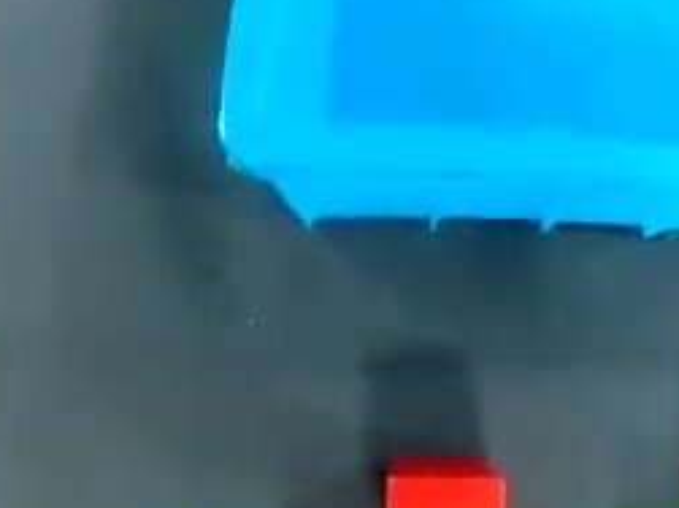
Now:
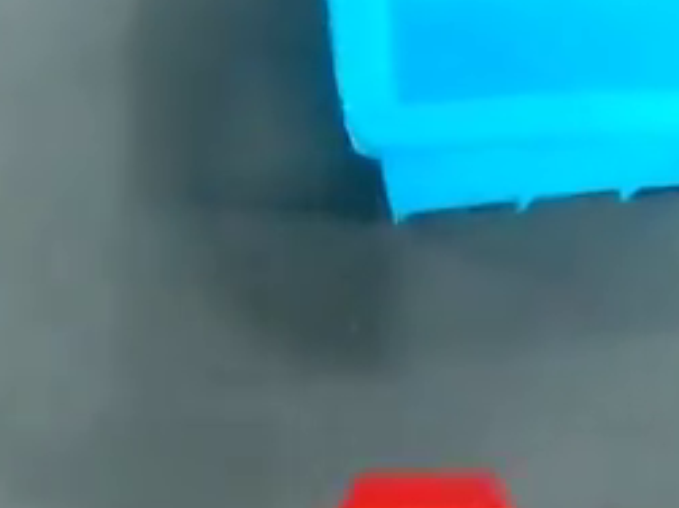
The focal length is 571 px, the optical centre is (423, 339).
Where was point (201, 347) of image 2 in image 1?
[112, 316]
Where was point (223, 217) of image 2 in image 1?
[151, 194]
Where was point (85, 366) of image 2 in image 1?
[10, 317]
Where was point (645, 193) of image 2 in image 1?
[567, 227]
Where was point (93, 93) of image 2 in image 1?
[61, 55]
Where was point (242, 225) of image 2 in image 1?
[167, 205]
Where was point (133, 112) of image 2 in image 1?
[93, 79]
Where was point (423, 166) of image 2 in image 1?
[316, 176]
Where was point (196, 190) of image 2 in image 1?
[132, 164]
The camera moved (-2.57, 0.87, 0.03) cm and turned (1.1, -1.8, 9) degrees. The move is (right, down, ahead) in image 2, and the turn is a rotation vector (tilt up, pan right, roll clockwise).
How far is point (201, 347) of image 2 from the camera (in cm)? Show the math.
Match in image 1: (112, 316)
Lens distortion: too large to triangulate
Estimated depth ≈ 16.3 cm
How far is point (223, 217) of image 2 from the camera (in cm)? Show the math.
Match in image 1: (151, 194)
Lens distortion: too large to triangulate
Estimated depth ≈ 16.8 cm
